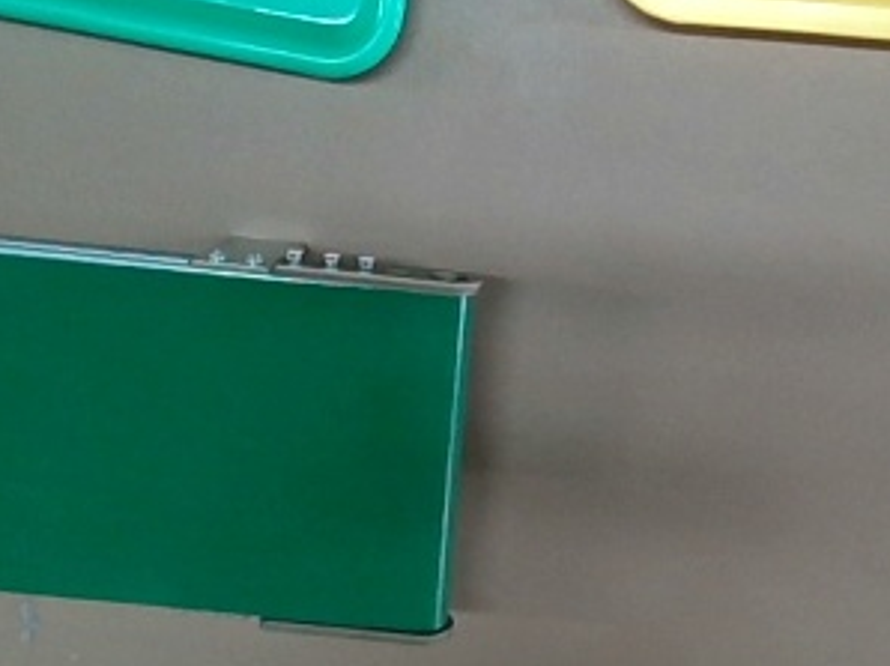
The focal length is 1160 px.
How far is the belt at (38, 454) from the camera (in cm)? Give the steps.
True size ≈ 15.0 cm
Edges: (26, 592), (58, 247)
Apparent size = √((58 - 26)² + (592 - 247)²) = 346 px
Distance = focal length · true size / apparent size = 1160 · 15.0 / 346 = 50.3 cm
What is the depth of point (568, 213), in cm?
52.3
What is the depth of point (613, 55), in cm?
50.5
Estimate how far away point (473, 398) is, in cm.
54.5
